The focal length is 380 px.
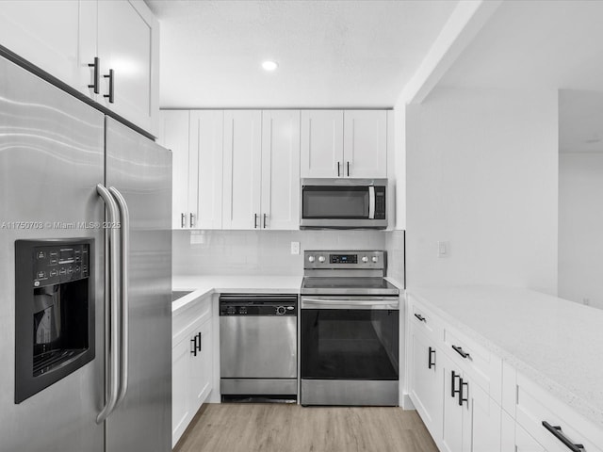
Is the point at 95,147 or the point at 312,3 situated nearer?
the point at 95,147

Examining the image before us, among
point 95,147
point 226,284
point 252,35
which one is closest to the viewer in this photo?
point 95,147

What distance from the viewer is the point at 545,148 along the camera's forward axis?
2717 mm

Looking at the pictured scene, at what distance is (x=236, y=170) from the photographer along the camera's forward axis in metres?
3.16

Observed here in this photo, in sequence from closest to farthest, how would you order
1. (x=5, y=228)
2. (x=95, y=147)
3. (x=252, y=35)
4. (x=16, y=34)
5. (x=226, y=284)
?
(x=5, y=228) → (x=16, y=34) → (x=95, y=147) → (x=252, y=35) → (x=226, y=284)

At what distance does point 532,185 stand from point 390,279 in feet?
4.15

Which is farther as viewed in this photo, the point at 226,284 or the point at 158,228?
the point at 226,284

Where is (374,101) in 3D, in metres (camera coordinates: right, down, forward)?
(0.57, -0.98, 3.02)

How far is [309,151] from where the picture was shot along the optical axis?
3137 mm

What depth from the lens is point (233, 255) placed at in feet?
11.5

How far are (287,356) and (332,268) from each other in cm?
92

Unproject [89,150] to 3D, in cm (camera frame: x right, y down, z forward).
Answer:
(-58, -21, 105)

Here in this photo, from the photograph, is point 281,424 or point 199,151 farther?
point 199,151

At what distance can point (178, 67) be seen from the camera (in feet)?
7.87

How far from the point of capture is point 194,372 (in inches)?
94.3

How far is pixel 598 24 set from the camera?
184 centimetres

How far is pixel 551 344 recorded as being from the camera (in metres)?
1.37

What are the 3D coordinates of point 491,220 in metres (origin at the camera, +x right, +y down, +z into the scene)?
(1.35, -0.04, 2.73)

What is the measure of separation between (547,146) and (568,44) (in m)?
0.84

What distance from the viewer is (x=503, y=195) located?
273cm

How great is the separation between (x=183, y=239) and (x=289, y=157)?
126 centimetres

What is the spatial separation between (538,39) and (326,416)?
2.60m

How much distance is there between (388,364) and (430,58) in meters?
2.05
